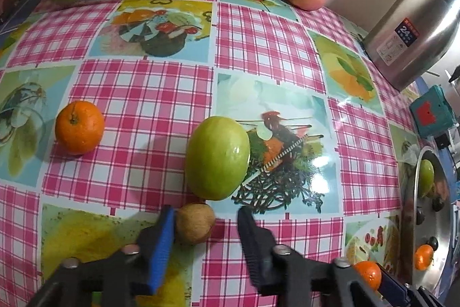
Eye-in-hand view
[request] If a laser pointer's dot moved from the tangerine at <79, 127> to the green mango on a screen displaying this picture, would it travel left or right?
a. left b. right
[reply] b
[request] Between the claim that the tangerine at <79, 127> is further left than the green mango and the claim that the green mango is further left than the tangerine at <79, 127>, which is correct, the second claim or the first claim?
a. the second claim b. the first claim
[reply] b
